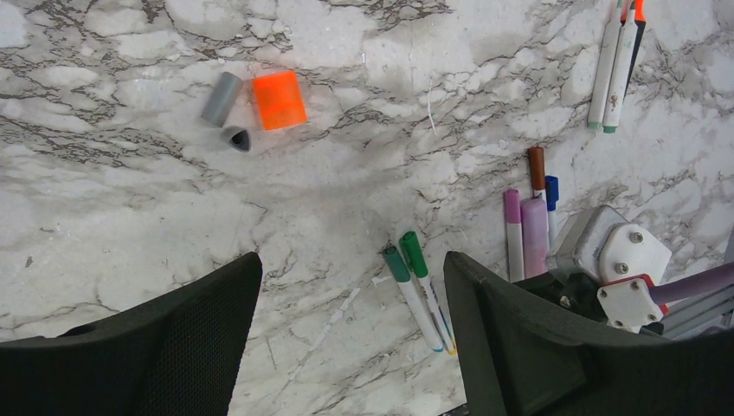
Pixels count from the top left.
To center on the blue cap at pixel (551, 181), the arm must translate right.
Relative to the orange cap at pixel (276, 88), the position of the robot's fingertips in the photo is lower.
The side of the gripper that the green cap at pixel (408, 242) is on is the right.
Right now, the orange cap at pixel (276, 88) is 12.2 centimetres from the gripper tips.
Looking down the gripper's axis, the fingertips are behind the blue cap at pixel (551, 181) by 16.2 centimetres.
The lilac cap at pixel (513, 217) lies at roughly 34.2 centimetres from the camera.
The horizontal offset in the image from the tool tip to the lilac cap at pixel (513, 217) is 13.9 centimetres right.
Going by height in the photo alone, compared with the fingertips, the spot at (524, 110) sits higher.
